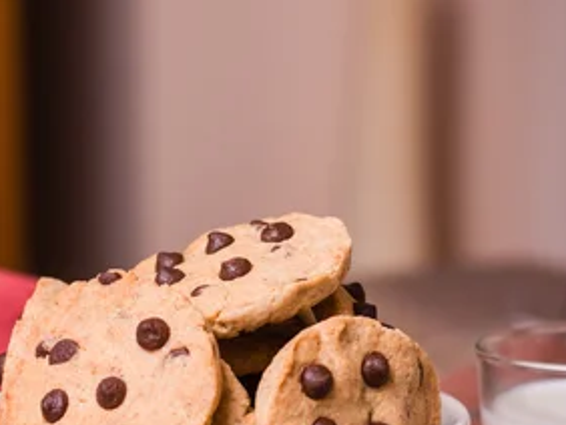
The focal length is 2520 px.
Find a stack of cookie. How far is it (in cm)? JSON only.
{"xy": [215, 355], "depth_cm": 67.1}
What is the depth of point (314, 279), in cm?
68.0
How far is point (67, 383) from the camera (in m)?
0.689
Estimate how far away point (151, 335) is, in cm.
67.8
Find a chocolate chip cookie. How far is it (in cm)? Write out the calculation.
Location: (111, 371)
Endpoints: (5, 371), (219, 371)
Apparent size = 219 - 5 = 214 px
True size: about 5.8 cm
Depth = focal length * true size / apparent size = 2520 * 5.8 / 214 = 68.3 cm
